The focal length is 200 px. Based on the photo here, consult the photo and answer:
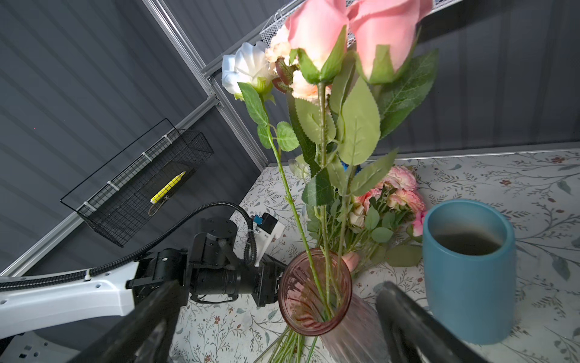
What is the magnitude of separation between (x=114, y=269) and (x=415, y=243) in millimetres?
547

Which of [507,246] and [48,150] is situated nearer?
[507,246]

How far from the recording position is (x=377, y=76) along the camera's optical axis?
0.502 ft

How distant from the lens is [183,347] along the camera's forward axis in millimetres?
556

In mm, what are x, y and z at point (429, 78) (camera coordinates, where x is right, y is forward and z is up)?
(122, 166, 76)

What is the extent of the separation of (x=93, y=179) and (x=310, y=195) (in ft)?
2.385

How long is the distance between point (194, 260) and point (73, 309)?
148 millimetres

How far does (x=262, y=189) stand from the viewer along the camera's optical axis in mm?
903

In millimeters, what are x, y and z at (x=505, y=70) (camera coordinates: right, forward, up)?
(433, 391, 194)

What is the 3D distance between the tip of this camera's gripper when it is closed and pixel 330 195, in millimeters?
116

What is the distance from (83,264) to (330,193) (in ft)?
2.541

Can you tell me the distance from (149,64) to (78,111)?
27.2 centimetres

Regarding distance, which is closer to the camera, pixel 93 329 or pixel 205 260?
pixel 205 260

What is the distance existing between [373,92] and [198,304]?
72.0 centimetres

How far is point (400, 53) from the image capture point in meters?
0.147

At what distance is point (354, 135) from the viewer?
0.178m

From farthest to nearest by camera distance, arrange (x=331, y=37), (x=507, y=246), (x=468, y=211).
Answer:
(x=468, y=211), (x=507, y=246), (x=331, y=37)

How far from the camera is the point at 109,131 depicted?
2.105 ft

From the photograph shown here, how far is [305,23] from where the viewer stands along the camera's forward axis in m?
0.155

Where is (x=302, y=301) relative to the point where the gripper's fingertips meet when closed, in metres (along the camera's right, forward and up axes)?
(0.029, 0.181, -0.105)

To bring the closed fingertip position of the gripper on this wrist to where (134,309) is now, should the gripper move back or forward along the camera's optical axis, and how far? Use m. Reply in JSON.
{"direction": "back", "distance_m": 0.023}

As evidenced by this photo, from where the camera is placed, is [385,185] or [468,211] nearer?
[468,211]

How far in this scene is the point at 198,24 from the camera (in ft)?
2.336

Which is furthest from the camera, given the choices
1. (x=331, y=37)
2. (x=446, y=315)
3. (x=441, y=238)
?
(x=446, y=315)

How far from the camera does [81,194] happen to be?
58.9 cm

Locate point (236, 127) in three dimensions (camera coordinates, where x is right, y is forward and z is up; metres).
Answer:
(-0.211, 0.974, 0.224)

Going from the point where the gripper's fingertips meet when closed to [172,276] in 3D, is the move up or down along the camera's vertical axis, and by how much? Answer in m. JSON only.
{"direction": "down", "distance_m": 0.086}
